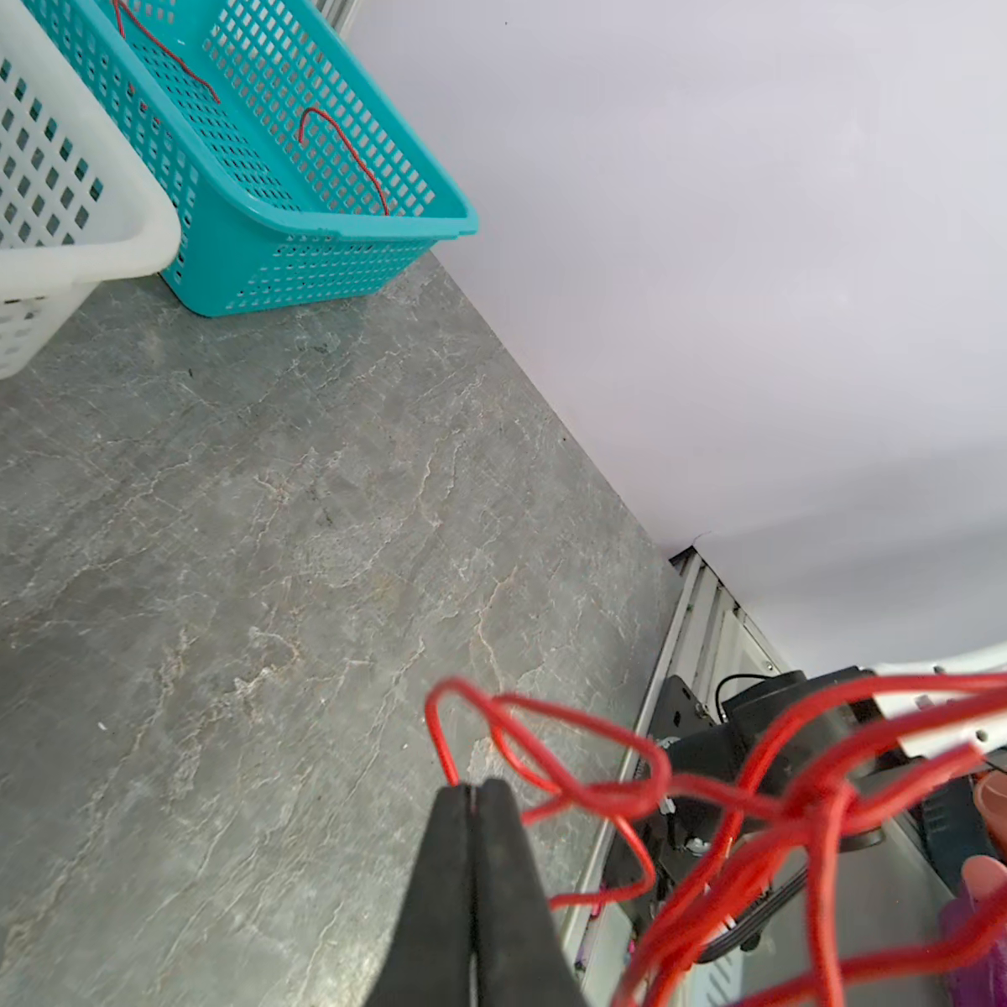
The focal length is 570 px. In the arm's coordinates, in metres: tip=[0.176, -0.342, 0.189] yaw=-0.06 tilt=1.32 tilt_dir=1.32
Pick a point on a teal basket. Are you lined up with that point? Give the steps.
Teal basket: pixel (292, 236)
Where the gripper would land if lowered vertically: (145, 970)
Gap right in the picture ≈ -0.058 m (measured in the arm's xy plane; from this camera angle, the point appears right of the landing spot)
Gap up in the picture ≈ 0.281 m
Picture right, in the arm's axes = (cos(yaw), sin(yaw)) = (cos(-0.06), sin(-0.06)) = (0.998, -0.060)
Picture up, in the arm's axes = (-sin(yaw), cos(yaw)) = (0.060, 0.998)
Move = gap right × picture right + gap up × picture up = -0.058 × (0.998, -0.060) + 0.281 × (0.060, 0.998) = (-0.041, 0.284) m
Goal = tip + move = (0.176, -0.342) + (-0.041, 0.284) = (0.135, -0.058) m
Length of the move = √((-0.041)² + 0.284²) = 0.287 m
Lined up (within 0.02 m)? 0.287 ≥ 0.02, so no
